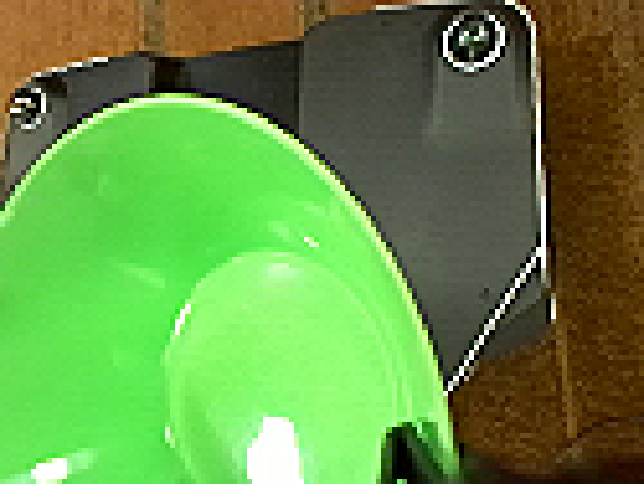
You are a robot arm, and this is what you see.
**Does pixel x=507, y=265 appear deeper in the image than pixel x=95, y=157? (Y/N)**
Y.

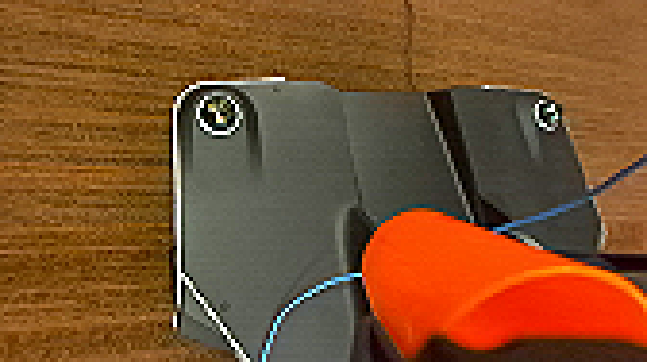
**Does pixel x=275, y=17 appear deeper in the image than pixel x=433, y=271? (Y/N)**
Y.

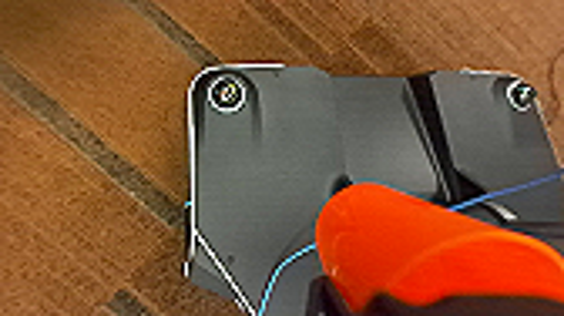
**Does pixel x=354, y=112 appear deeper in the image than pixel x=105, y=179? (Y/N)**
N.

